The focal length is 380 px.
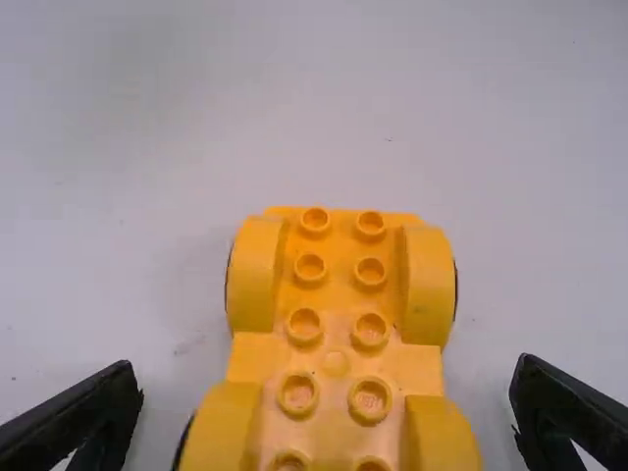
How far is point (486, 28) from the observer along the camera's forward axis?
0.232 meters

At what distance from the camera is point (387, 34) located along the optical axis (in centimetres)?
22.4

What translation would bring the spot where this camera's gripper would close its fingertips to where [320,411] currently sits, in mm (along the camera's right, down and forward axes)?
(-1, 4, -10)

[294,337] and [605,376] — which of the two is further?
[605,376]

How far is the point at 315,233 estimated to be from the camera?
0.363ft

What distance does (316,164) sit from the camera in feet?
0.525

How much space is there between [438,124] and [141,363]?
155 mm

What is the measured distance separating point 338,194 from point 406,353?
0.075m

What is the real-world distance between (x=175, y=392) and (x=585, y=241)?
0.150m

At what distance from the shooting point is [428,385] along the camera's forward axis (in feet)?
0.293

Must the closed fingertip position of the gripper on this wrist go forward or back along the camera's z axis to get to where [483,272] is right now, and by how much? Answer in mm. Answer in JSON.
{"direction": "forward", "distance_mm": 38}

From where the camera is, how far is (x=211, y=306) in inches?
4.81

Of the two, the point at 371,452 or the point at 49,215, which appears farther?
the point at 49,215

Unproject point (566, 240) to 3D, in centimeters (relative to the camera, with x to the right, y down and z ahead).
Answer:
(9.1, 0.1, 14.2)

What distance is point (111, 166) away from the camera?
6.14 inches

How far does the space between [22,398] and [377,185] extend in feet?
0.437

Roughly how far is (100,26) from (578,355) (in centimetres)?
27.9

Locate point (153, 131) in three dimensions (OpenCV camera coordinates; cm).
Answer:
(-7.5, -4.7, 16.8)

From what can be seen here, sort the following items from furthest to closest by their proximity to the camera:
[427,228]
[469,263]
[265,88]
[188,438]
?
[265,88] → [469,263] → [427,228] → [188,438]

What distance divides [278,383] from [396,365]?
0.028 metres

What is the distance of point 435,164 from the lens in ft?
0.533

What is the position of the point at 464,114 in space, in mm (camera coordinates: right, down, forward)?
(68, -60, 183)

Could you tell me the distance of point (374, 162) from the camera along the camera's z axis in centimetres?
16.2

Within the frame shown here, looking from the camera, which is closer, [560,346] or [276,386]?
[276,386]

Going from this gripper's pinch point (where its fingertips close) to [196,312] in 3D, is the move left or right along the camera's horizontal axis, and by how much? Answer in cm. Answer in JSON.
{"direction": "left", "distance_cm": 4.0}

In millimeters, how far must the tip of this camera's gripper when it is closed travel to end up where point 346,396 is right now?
10

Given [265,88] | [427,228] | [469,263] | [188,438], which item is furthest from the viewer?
[265,88]
